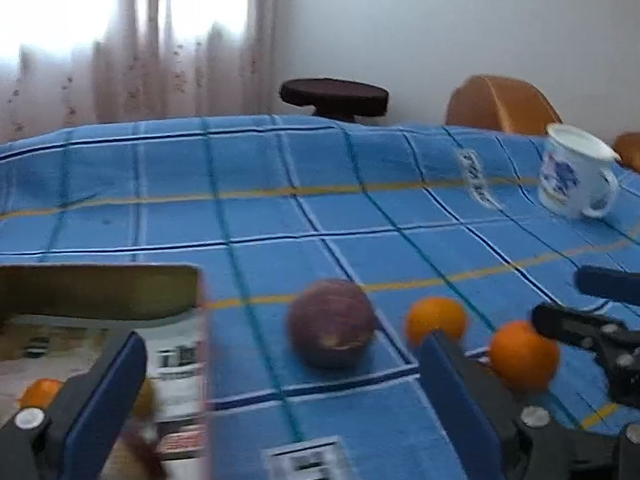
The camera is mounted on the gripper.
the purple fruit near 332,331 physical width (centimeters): 4.9
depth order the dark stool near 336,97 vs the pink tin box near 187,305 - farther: dark stool
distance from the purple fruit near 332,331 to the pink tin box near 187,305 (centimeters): 9.0
